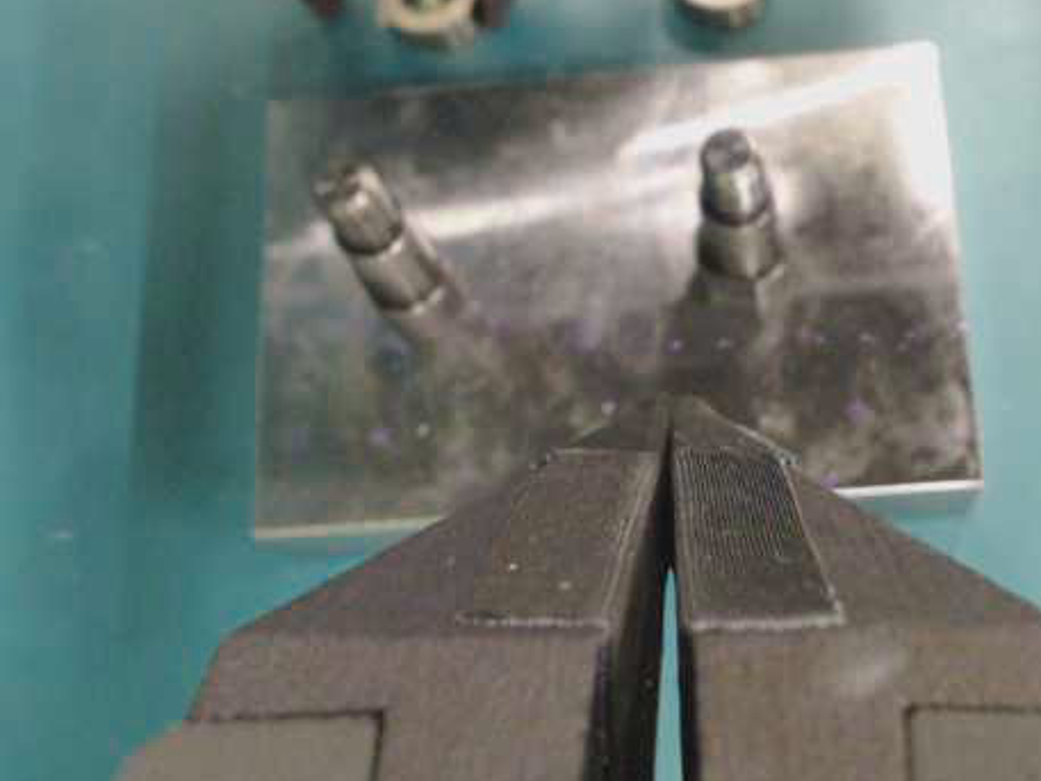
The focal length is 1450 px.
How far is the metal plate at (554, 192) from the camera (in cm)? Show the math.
True size ≈ 14.8 cm
Opposite edges: (263, 317), (958, 266)
Apparent size = sqrt((958 - 263)^2 + (317 - 266)^2) = 697 px
Depth = focal length * true size / apparent size = 1450 * 14.8 / 697 = 30.8 cm
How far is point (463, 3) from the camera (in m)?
0.346
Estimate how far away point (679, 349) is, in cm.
30.1
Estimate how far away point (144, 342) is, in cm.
33.4
